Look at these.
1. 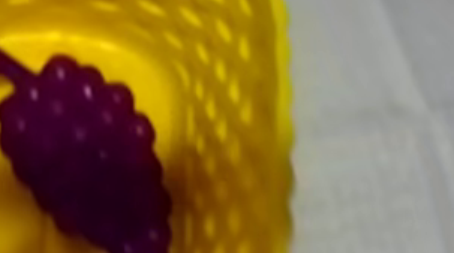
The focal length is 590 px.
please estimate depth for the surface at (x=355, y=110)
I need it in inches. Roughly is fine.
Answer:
13
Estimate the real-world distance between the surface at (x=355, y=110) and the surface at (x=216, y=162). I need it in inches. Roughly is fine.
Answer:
4
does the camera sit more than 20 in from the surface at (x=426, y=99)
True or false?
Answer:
false
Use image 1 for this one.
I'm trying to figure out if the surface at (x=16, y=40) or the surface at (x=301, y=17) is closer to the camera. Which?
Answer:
surface at (x=16, y=40)
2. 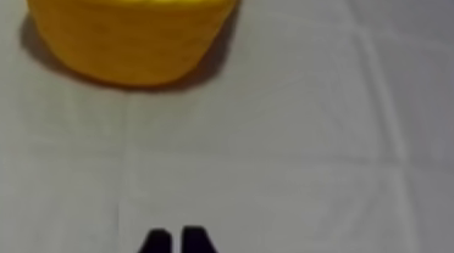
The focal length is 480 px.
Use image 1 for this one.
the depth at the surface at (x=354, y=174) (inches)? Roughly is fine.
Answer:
12
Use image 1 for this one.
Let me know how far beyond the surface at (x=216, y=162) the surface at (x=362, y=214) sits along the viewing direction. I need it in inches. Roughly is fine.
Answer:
2
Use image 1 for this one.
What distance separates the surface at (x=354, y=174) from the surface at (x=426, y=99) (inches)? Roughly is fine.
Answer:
3
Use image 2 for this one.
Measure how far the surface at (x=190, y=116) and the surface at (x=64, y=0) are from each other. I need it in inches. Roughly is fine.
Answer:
5
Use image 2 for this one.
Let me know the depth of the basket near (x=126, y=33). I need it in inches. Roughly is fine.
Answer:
12
